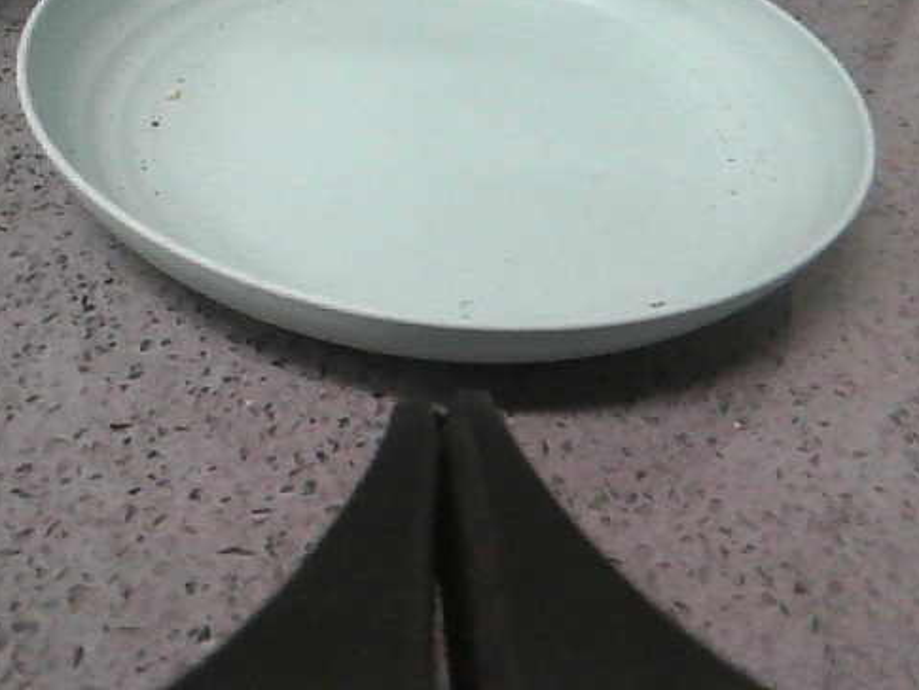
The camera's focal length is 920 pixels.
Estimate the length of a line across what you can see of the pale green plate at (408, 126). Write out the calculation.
True span ≈ 18.7 cm
Edge pixels: (19, 72), (866, 185)
Apparent span = √((866 − 19)² + (185 − 72)²) = 855 px
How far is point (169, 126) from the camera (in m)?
0.238
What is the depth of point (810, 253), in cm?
18.0
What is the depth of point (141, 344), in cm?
18.4
